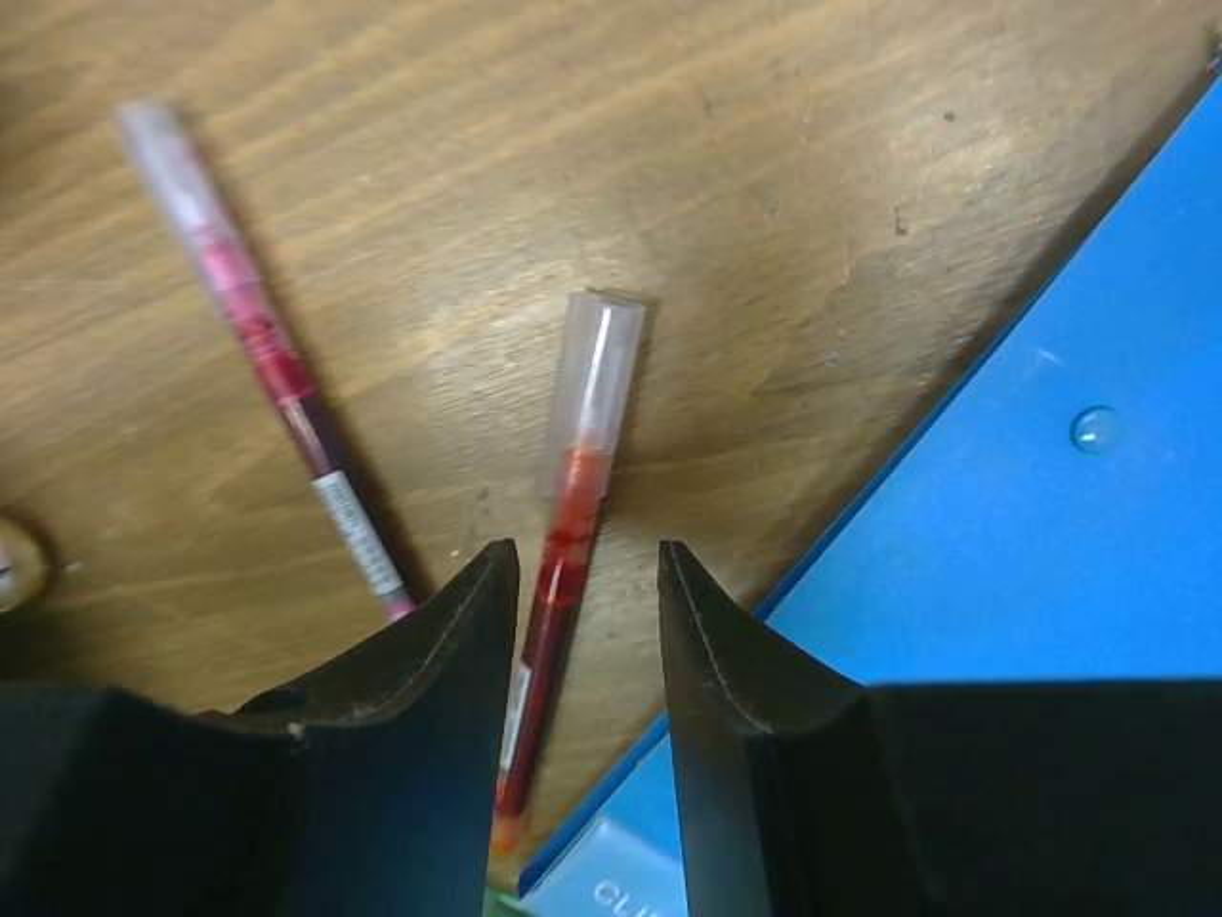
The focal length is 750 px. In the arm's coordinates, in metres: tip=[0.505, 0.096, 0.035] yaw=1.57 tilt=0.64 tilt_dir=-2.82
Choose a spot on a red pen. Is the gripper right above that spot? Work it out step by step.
Red pen: pixel (604, 323)
Going straight down, the gripper lands at: (599, 541)
Offset right in the picture ≈ 0.003 m
Offset up in the picture ≈ 0.046 m
Picture right, in the arm's axes = (cos(yaw), sin(yaw)) = (cos(1.57), sin(1.57)) = (0.001, 1.000)
Picture up, in the arm's axes = (-sin(yaw), cos(yaw)) = (-1.000, 0.001)
Move = offset right × picture right + offset up × picture up = 0.003 × (0.001, 1.000) + 0.046 × (-1.000, 0.001) = (-0.046, 0.003) m
Goal = tip + move = (0.505, 0.096) + (-0.046, 0.003) = (0.459, 0.099) m
Distance to move = √((-0.046)² + 0.003²) = 0.046 m
Lined up (within 0.02 m)? 0.046 ≥ 0.02, so no
